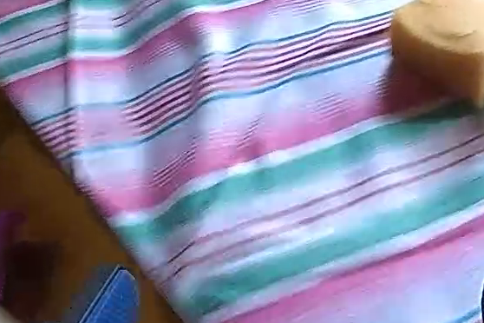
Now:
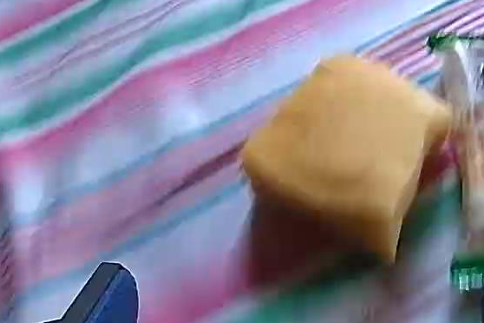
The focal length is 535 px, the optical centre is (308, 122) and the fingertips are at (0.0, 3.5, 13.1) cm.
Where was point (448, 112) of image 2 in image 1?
out of view
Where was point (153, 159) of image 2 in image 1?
[317, 32]
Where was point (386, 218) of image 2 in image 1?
[480, 70]
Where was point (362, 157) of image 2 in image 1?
[469, 27]
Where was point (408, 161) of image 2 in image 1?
out of view
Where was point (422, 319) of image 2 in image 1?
out of view
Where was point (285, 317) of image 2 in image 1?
[405, 133]
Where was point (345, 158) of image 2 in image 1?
[457, 25]
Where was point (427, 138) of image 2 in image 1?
out of view
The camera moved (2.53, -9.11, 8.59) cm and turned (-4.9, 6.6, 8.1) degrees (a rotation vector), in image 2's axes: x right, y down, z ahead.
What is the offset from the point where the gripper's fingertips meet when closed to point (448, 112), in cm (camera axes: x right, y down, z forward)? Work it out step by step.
Same point in image 1: out of view, so can't triangulate
Estimated depth ≈ 20.3 cm
Right of the camera = (x - centre x) · depth / focal length = (448 - 308) · 20.3 / 535 = 5.3 cm
Down from the camera = (y - centre y) · depth / focal length = (112 - 122) · 20.3 / 535 = -0.4 cm
Offset = (right, down, depth) - fingertips = (5.3, -0.4, 20.3) - (0.0, 3.5, 13.1) = (5.3, -3.9, 7.2) cm
Between the fingers? no
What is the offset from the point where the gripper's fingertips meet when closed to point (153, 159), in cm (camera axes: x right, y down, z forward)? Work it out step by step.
Same point in image 1: (317, 32)
Lens distortion: small
Without the rotation = (317, 32) rotated by (4.9, -6.6, -8.1) degrees = (239, -12)
Shift in y = -12 - 159 = -171 px
Pixels from centre = -12 - 122 = -134 px
Depth = (focal length · move down - pixels from centre · move ahead) / shift = (535 · (-9.11) - (-134) · 8.59) / (-171) = (-4873.85 - (-1151.06)) / (-171) = -3722.79 / (-171) = 21.8 cm
Right of the camera ≈ -6.5 cm
Down from the camera ≈ 1.6 cm
Offset = (right, down, depth) - fingertips = (-6.5, 1.6, 21.8) - (0.0, 3.5, 13.1) = (-6.5, -1.9, 8.7) cm
Between the fingers? no
